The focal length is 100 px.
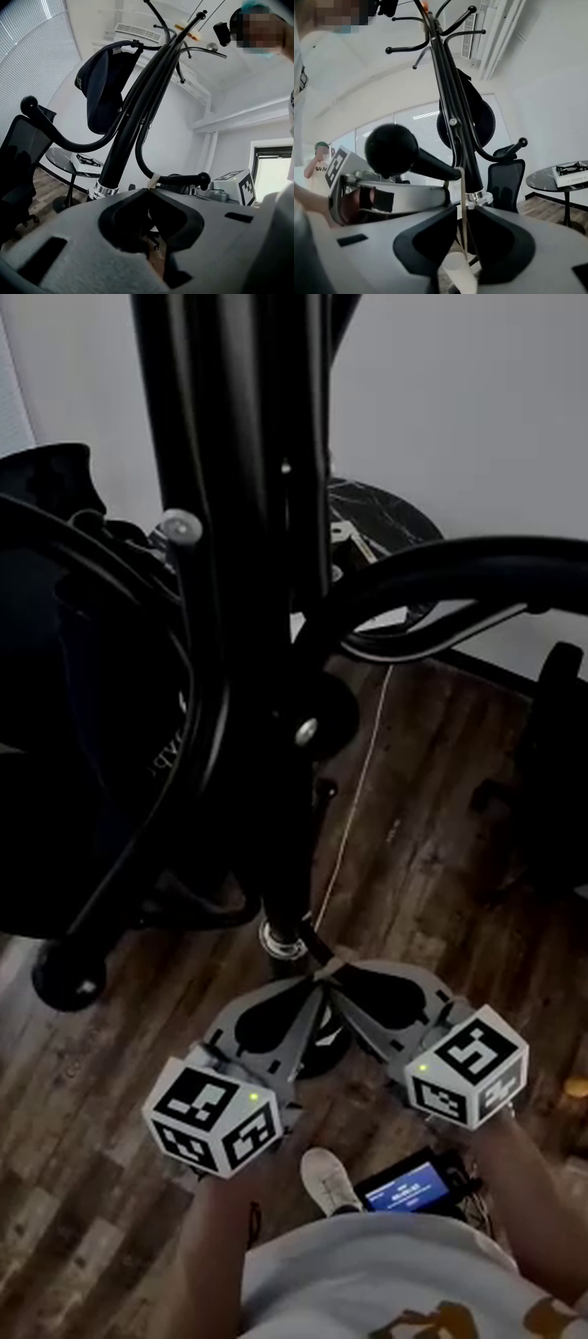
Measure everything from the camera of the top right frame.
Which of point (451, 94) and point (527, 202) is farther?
point (527, 202)

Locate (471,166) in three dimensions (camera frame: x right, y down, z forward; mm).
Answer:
(45, 29, 144)

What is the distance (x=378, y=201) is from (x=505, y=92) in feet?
8.715

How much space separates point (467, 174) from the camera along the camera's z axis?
5.65 inches

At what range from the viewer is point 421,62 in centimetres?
215.8

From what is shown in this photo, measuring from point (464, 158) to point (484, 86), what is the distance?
2.476 m

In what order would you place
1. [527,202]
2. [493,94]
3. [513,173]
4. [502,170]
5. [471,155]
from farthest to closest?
[493,94], [527,202], [502,170], [513,173], [471,155]

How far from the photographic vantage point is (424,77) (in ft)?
7.066

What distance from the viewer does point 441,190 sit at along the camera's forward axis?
0.102 metres

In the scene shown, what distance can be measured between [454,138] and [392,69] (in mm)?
3003

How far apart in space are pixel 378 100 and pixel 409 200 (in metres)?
2.823

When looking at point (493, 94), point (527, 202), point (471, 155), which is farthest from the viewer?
point (493, 94)

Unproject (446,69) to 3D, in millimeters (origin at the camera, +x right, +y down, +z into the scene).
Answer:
(5, -153, 181)

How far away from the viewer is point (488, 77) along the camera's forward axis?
6.284 ft

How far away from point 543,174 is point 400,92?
9.307 ft

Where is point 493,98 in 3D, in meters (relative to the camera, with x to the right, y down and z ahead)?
(1.083, -1.070, 1.922)

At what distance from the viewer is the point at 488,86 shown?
6.476 feet

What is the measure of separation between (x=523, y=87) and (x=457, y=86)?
6.707 ft

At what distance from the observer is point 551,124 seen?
93.0 centimetres

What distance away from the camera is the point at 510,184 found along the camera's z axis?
0.779 m

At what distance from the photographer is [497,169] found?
1.062m

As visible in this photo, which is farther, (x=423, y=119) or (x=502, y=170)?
(x=423, y=119)

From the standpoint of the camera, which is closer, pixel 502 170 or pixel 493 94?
pixel 502 170
